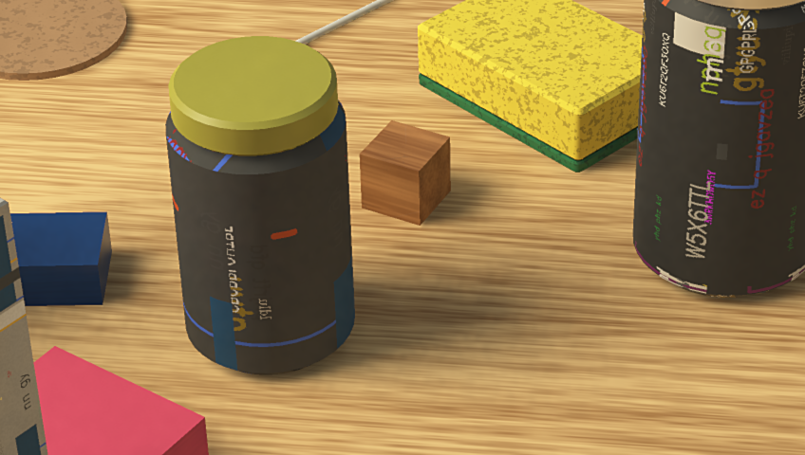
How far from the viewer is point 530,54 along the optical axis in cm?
102.4

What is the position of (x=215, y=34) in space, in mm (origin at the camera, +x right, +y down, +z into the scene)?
(-91, -94, 1107)

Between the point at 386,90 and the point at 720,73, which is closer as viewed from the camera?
the point at 720,73

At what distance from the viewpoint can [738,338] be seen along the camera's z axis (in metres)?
0.913

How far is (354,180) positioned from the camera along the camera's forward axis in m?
1.006

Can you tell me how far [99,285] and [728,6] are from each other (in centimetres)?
28.1

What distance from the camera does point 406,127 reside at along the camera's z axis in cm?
98.8

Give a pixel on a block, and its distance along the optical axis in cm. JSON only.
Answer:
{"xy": [405, 172], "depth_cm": 96.5}

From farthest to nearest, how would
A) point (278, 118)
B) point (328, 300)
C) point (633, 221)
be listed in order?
point (633, 221)
point (328, 300)
point (278, 118)

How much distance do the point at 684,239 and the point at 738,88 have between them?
78mm

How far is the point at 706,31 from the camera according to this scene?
2.807 ft

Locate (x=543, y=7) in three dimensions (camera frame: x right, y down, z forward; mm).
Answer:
(65, -102, 1056)

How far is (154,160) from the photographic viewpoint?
3.354ft

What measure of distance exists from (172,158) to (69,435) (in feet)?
0.363

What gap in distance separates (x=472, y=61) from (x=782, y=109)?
0.633ft

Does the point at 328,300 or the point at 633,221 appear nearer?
the point at 328,300

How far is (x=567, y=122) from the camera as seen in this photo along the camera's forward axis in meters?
0.995

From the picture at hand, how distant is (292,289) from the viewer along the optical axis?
871 millimetres
